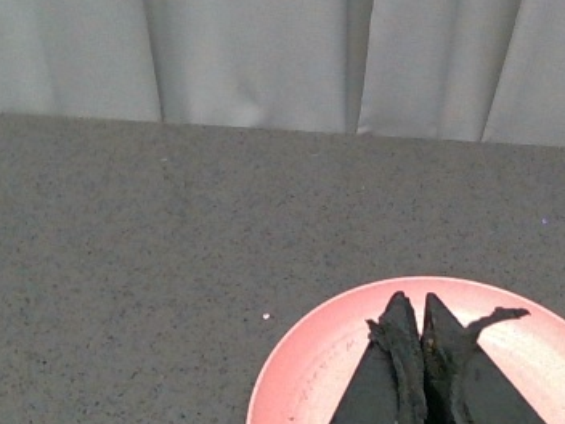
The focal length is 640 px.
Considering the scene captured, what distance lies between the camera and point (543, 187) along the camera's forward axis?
0.579 meters

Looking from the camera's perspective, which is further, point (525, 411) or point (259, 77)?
point (259, 77)

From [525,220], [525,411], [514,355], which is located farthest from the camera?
[525,220]

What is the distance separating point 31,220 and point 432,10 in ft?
1.266

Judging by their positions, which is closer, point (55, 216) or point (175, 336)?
point (175, 336)

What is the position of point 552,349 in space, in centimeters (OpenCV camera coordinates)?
(17.5, 8.9, 40.0)

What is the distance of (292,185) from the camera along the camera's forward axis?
581 mm

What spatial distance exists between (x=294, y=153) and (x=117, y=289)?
225 millimetres

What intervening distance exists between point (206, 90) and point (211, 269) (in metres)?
0.228

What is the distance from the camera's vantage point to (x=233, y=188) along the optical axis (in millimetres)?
577

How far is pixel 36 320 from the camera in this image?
1.503 ft

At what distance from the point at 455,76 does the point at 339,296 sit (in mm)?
290

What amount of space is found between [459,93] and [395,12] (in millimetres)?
113

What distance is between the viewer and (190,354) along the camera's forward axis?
43.1 centimetres

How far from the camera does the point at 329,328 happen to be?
414 millimetres

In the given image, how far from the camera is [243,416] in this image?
391 millimetres

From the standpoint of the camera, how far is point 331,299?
467 millimetres

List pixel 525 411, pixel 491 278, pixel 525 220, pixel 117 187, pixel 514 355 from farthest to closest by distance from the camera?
pixel 117 187 → pixel 525 220 → pixel 491 278 → pixel 514 355 → pixel 525 411

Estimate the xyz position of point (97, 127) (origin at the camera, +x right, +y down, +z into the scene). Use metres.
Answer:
(-0.184, -0.085, 0.661)

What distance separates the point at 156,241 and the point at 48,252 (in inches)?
3.17

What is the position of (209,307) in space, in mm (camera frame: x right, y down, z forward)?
(-51, 68, 463)

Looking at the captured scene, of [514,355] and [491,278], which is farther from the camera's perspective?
[491,278]

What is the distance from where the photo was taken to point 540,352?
1.322ft
